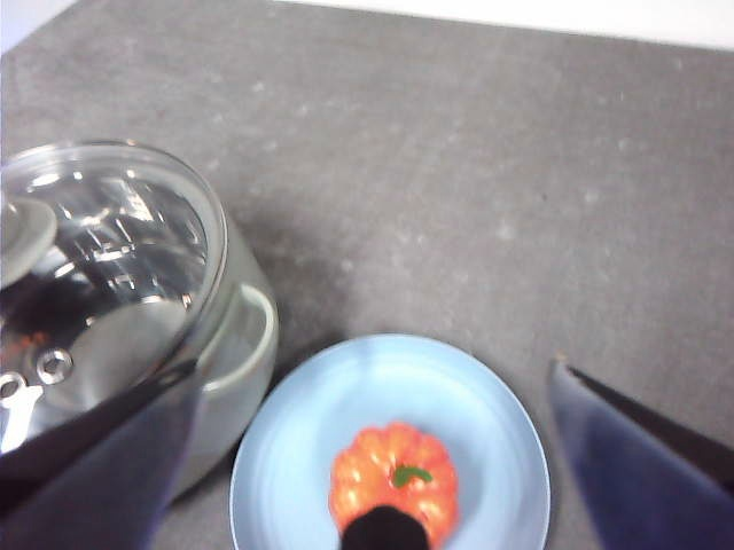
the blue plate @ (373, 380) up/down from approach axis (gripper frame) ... Down: 6 inches.
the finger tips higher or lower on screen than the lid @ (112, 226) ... Lower.
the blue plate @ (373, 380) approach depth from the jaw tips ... 9 inches.
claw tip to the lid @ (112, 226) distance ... 13 inches.
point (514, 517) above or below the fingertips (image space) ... Below.
